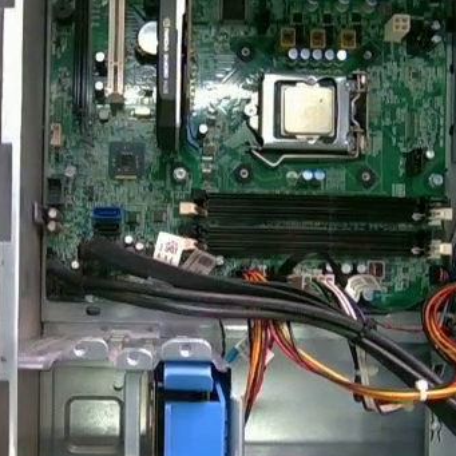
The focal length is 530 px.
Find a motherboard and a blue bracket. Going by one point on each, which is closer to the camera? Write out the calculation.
Motherboard: at (253, 122), depth ≈ 32.3 cm
Blue bracket: at (197, 423), depth ≈ 18.3 cm
Compare the depths: 18.3 < 32.3
Closer to the camera: blue bracket
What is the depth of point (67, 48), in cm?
32.2
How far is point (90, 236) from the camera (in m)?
0.32
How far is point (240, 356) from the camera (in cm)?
28.0
